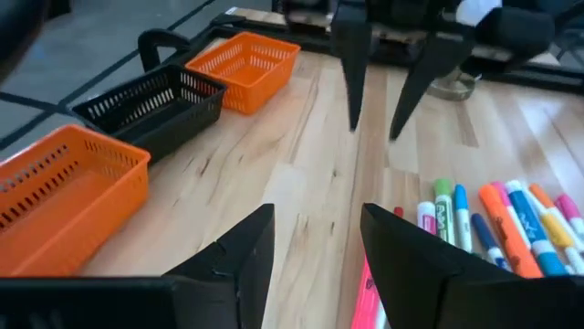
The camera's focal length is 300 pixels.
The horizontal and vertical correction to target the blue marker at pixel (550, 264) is 23.0 cm to the right and 12.4 cm down.
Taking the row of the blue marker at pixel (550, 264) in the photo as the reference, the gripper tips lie above it.
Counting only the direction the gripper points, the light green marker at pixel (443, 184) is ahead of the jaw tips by 21.6 cm.
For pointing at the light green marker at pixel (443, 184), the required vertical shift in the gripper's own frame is down.
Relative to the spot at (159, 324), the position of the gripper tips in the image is higher.
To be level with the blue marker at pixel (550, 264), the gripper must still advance 13.1 cm.
